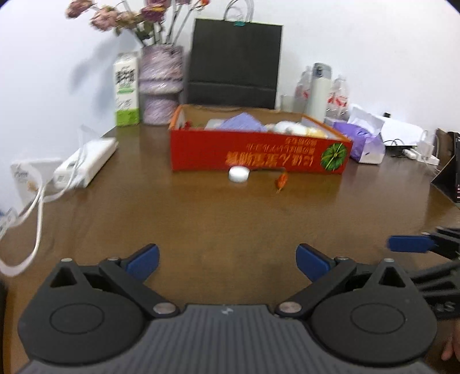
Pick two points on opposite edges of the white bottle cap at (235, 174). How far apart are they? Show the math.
True span ~ 3.0 cm
Opposite edges: (228, 174), (248, 174)
Span in pixels = 248 - 228 = 20 px
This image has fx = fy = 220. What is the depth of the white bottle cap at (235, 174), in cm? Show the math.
Distance = focal length * true span / span in pixels = 220 * 3.0 / 20 = 33.0 cm
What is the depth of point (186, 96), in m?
0.611
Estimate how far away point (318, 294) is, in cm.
6.6
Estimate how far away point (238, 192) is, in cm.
29.4
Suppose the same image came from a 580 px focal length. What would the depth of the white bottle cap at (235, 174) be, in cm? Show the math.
Distance = focal length * true span / span in pixels = 580 * 3.0 / 20 = 87.0 cm
